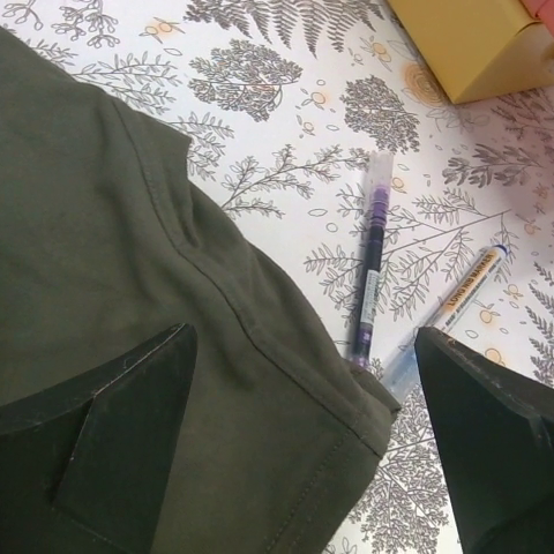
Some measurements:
The white pen near column 399, row 380 lies at roughly 22.0 centimeters from the camera.
The dark green cloth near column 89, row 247 lies at roughly 16.4 centimeters from the camera.
The purple pen near column 381, row 162 lies at roughly 27.2 centimeters from the camera.
For alignment with the purple pen near column 381, row 162, the direction of travel is right.
